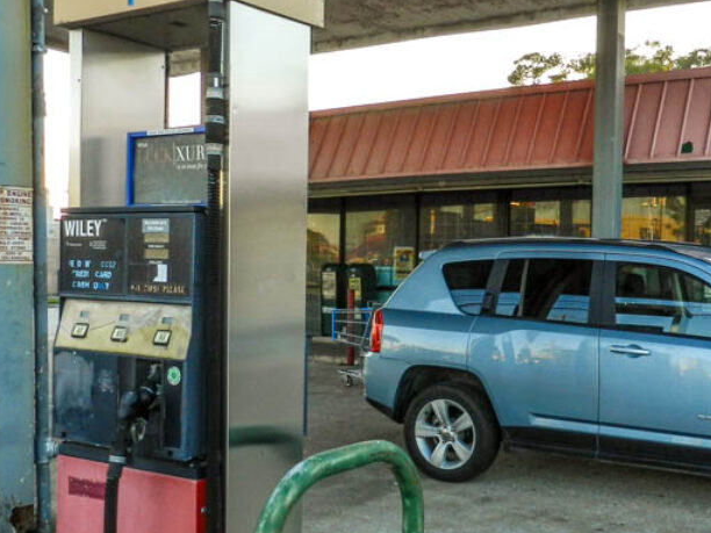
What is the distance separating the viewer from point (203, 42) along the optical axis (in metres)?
4.42

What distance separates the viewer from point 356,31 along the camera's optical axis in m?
16.3

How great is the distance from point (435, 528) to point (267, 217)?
9.20 feet

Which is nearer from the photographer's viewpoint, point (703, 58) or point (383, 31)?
point (383, 31)

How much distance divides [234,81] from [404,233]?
42.5 ft

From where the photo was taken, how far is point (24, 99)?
5.03 meters

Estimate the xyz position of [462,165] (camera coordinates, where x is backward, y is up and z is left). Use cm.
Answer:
(-1349, 155, -166)

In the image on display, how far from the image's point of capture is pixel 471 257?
7.10 meters

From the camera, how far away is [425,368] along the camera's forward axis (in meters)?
7.06

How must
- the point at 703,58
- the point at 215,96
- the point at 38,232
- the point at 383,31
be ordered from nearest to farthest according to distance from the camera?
the point at 215,96, the point at 38,232, the point at 383,31, the point at 703,58

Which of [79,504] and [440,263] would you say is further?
[440,263]

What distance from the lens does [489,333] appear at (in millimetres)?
6710

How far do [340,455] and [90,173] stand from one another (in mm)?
1968

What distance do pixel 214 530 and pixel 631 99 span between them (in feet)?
34.5

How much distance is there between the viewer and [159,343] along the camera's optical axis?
3579 mm

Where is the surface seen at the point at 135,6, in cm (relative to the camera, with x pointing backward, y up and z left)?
(-384, 108, 91)

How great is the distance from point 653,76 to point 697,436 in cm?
793

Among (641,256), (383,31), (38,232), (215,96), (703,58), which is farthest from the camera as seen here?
(703,58)

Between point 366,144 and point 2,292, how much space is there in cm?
1066

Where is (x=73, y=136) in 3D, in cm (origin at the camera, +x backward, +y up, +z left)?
(-435, 61, 132)

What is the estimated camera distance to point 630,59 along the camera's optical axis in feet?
79.4

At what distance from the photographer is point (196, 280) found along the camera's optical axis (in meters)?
3.55

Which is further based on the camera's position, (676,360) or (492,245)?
(492,245)
